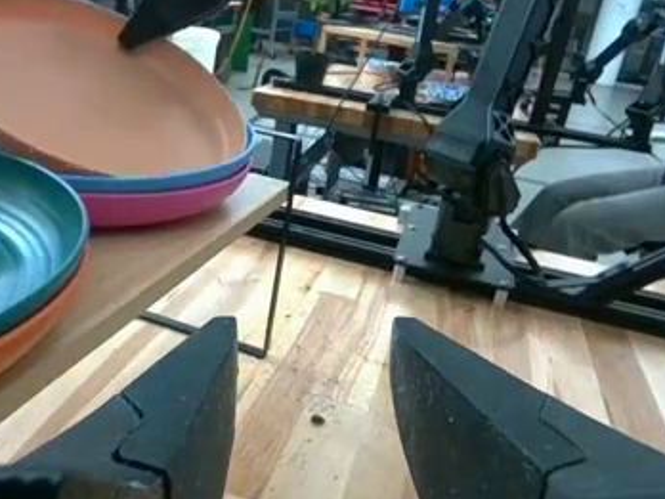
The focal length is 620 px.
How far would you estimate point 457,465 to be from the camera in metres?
0.081

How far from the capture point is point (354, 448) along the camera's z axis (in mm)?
415

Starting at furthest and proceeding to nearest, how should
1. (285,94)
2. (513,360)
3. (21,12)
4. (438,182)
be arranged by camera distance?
(285,94) → (438,182) → (513,360) → (21,12)

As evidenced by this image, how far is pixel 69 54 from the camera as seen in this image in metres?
0.389

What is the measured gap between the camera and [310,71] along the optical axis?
5.924 feet

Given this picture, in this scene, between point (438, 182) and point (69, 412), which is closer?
point (69, 412)

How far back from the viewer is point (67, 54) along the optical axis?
387mm

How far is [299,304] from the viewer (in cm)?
58.3

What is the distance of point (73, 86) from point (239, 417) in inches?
9.66

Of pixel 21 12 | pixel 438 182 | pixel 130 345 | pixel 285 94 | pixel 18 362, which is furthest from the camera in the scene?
pixel 285 94

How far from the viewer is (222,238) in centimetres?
34.0

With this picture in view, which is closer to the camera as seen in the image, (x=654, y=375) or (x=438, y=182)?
(x=654, y=375)

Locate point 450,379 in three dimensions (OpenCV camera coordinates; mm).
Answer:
(15, 17, 82)

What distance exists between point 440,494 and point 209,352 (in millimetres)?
37

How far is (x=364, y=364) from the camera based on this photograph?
0.510 metres

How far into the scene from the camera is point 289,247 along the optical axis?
70.3 cm

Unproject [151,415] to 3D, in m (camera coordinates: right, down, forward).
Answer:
(-0.020, 0.018, 0.067)

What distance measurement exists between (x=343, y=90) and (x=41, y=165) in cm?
157.9

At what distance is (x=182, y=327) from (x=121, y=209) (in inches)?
9.15

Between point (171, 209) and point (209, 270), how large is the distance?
307 mm

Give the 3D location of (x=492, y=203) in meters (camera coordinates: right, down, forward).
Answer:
(0.160, -0.047, 0.649)

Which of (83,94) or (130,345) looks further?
(130,345)

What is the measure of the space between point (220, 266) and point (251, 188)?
235 millimetres
